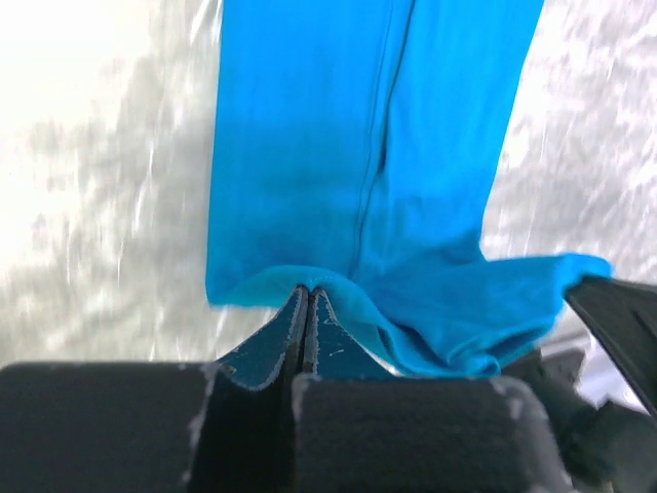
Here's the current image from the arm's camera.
**Question:** Camera-to-surface at (349, 197) range? [centimetres] Reply in plain English.
**Answer:** I'd say 26 cm.

**Question:** which is deeper the surface at (146, 266) or the surface at (540, 357)
Reply in plain English.
**Answer:** The surface at (540, 357), I'd say.

**Question:** Given 7.2 cm, is the surface at (16, 151) nearer the camera than that?
**Answer:** no

**Question:** Report the point-to-point distance between the surface at (349, 197) and the surface at (577, 285). [centimetres] Reply in plain English.
**Answer:** About 14 cm apart.

**Question:** Roughly how far is the surface at (71, 287) from the surface at (540, 357) in the actual scene? [centimetres] Reply in plain English.
**Answer:** Close to 46 cm.

**Question:** What is the depth value of the surface at (71, 287)? [centimetres] Reply in plain English.
**Answer:** The camera is 21 cm from the surface at (71, 287).

**Question:** camera to the surface at (295, 134) distance pls
[centimetres] Reply in plain English.
**Answer:** The camera is 23 cm from the surface at (295, 134).

**Question:** Camera-to-surface at (577, 285) range? [centimetres] Reply in plain English.
**Answer:** 22 cm.

